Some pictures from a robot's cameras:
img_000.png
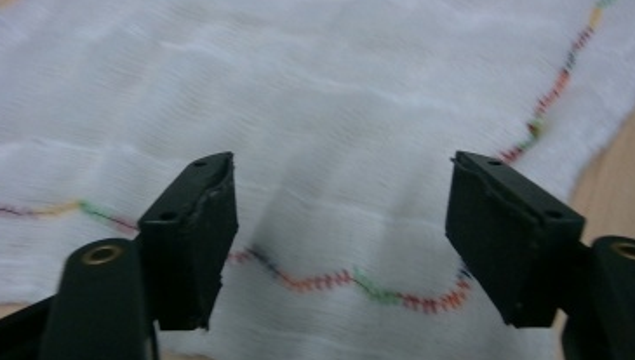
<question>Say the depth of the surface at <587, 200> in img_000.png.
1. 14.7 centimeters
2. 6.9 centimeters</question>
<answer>1. 14.7 centimeters</answer>
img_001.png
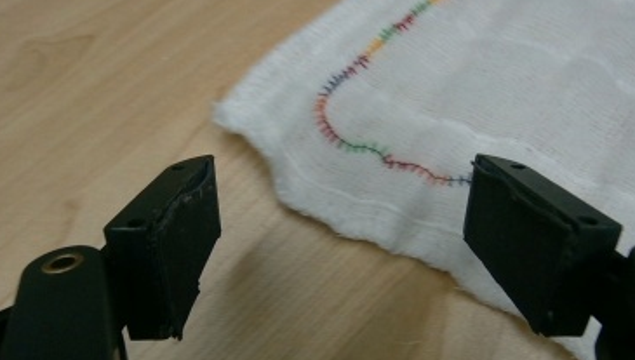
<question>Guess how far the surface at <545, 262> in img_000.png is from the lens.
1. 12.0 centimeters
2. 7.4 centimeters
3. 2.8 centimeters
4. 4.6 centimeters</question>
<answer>2. 7.4 centimeters</answer>
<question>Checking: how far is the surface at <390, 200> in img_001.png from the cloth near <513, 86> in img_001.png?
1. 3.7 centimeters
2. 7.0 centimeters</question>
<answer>2. 7.0 centimeters</answer>
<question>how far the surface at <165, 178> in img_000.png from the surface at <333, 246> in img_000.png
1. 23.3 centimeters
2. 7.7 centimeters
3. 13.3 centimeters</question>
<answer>2. 7.7 centimeters</answer>
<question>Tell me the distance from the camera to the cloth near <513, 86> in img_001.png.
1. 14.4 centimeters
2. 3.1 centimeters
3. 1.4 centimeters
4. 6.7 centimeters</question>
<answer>1. 14.4 centimeters</answer>
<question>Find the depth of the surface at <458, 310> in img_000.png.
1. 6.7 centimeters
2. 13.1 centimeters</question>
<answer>2. 13.1 centimeters</answer>
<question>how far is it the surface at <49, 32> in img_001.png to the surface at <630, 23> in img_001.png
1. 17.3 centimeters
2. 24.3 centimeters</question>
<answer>2. 24.3 centimeters</answer>
